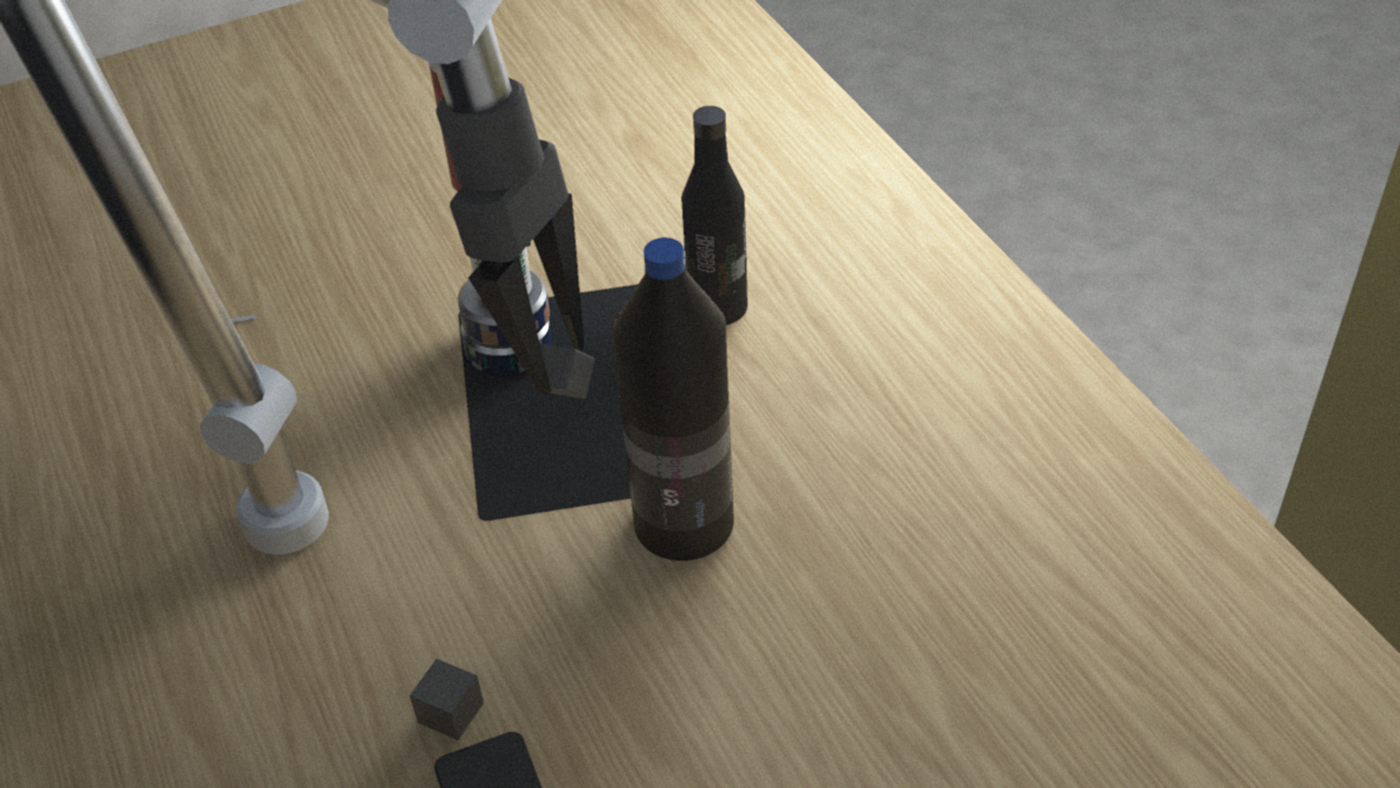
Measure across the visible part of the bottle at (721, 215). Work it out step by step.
Actual size ≈ 5.9 cm
Endpoints: (682, 217), (744, 214)
Apparent size = √((744 − 682)² + (217 − 214)²) = 62 px
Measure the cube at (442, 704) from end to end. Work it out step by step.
Actual size ≈ 5.3 cm
Endpoints: (428, 727), (465, 670)
Apparent size = √((465 − 428)² + (727 − 670)²) = 68 px
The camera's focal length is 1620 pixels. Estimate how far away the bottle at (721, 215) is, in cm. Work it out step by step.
Distance = focal length × actual size / apparent size = 1620 × 5.9 / 62 = 154.2 cm
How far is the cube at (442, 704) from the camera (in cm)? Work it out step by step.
Distance = focal length × actual size / apparent size = 1620 × 5.3 / 68 = 126.3 cm
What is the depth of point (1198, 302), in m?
2.977
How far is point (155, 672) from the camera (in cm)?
133.1
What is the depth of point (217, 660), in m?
1.337
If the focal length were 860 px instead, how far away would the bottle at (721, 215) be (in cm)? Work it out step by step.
Distance = focal length × actual size / apparent size = 860 × 5.9 / 62 = 81.8 cm
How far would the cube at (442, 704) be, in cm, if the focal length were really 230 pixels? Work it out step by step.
Distance = focal length × actual size / apparent size = 230 × 5.3 / 68 = 17.9 cm
